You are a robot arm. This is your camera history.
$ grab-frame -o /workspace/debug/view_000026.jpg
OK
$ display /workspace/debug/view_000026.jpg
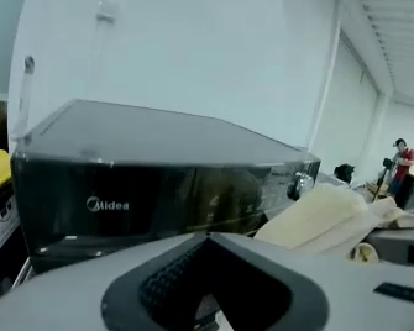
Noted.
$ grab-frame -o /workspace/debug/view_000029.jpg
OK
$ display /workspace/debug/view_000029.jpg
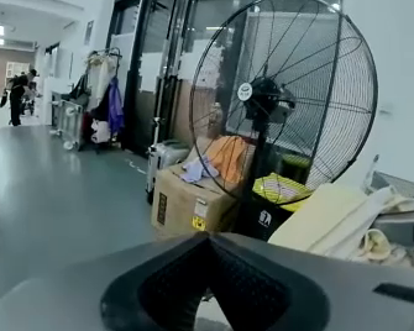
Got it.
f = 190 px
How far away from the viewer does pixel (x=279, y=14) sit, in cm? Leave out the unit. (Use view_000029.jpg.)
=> 134.8
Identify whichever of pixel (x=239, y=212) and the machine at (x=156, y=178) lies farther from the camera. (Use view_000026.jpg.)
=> pixel (x=239, y=212)
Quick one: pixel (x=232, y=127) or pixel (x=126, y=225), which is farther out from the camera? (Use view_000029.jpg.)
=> pixel (x=232, y=127)
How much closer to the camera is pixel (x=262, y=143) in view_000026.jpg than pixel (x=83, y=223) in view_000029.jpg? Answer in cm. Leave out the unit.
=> 79.2
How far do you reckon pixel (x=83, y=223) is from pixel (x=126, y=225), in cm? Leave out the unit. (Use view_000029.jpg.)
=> 33.0
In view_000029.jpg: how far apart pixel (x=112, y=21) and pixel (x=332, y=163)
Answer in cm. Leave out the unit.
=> 397.3
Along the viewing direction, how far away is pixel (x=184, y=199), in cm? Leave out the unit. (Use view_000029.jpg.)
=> 114.7
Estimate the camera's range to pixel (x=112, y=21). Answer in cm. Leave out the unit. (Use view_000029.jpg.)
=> 259.3
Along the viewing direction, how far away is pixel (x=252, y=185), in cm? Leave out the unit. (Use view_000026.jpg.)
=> 29.0
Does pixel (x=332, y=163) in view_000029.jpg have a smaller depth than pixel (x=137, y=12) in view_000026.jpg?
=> nope
